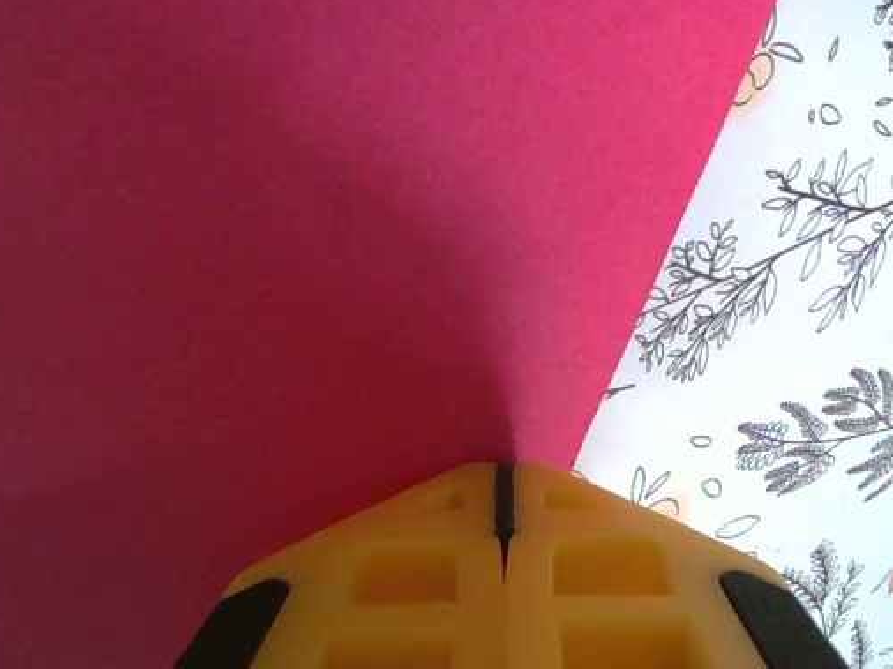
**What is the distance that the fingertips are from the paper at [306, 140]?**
0.056 metres

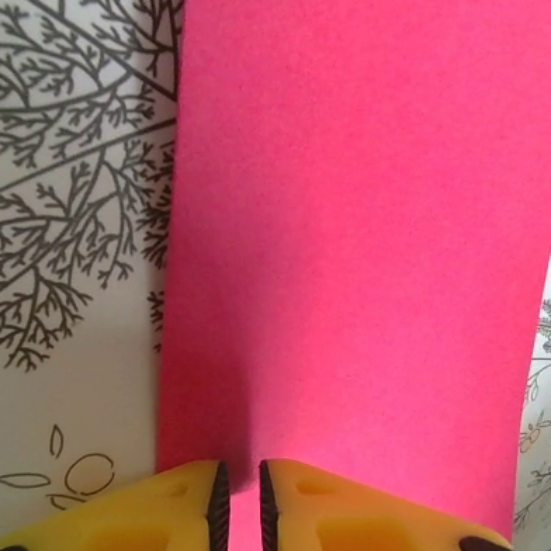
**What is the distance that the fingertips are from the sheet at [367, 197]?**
0.052 metres

